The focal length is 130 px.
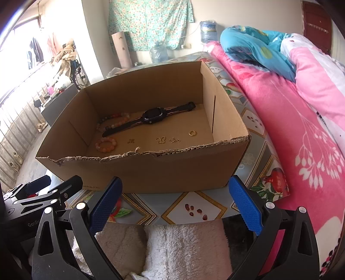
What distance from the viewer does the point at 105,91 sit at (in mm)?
247

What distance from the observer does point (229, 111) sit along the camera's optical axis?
0.409ft

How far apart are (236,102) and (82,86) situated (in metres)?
2.473

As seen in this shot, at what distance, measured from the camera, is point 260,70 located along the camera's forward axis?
0.344 meters

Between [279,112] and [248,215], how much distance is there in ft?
0.811

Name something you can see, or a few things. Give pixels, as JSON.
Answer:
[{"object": "gold ring", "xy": [192, 133]}]

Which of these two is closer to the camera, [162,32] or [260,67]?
[260,67]

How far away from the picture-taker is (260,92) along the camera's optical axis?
261 mm

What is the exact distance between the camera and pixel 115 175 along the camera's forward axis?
0.123 meters

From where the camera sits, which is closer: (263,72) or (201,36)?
(263,72)

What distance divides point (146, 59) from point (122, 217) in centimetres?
216.6

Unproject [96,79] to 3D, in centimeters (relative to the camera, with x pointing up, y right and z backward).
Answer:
(90.3, -116.9, -152.0)

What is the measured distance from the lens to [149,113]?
264 millimetres

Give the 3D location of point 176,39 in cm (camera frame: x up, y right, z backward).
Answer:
(153.1, -0.7, -155.4)

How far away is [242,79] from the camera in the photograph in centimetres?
33.1

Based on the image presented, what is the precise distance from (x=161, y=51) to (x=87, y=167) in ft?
6.719

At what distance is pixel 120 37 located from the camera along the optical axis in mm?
1413

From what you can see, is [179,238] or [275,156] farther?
[275,156]
